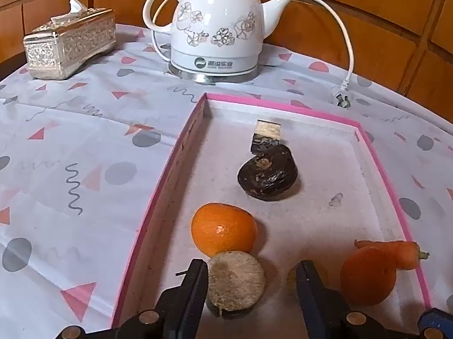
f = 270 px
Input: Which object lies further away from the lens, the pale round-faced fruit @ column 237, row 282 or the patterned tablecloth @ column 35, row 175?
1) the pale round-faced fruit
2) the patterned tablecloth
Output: 2
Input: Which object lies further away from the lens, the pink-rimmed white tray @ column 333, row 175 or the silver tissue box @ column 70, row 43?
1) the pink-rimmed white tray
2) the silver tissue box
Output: 2
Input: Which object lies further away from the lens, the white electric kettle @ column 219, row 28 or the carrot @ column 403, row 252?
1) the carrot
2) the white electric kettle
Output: 2
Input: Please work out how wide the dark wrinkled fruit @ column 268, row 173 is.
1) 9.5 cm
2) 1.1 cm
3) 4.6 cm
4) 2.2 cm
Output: 3
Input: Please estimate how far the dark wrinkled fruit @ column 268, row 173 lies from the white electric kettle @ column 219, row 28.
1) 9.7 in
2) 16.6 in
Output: 1
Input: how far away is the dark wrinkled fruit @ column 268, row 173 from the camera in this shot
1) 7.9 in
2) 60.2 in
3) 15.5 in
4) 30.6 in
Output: 1
